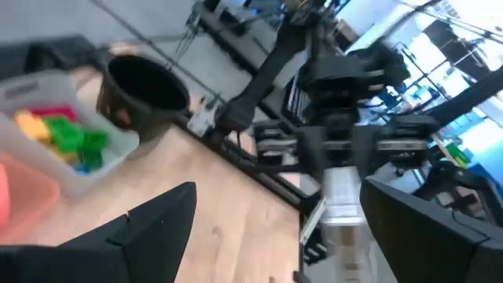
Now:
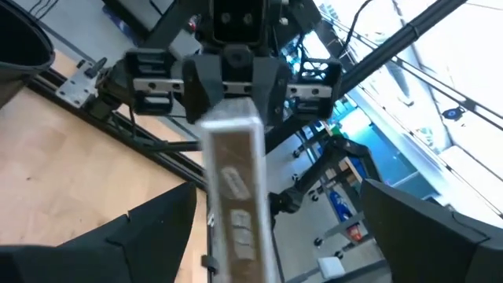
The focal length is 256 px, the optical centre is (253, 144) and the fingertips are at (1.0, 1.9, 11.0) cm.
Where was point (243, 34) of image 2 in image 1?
[340, 103]
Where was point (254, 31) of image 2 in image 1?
[349, 100]
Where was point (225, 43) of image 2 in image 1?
[327, 111]
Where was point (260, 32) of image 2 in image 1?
[353, 101]
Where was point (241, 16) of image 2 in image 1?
[341, 90]
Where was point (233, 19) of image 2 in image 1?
[334, 93]
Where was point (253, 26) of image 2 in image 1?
[349, 97]
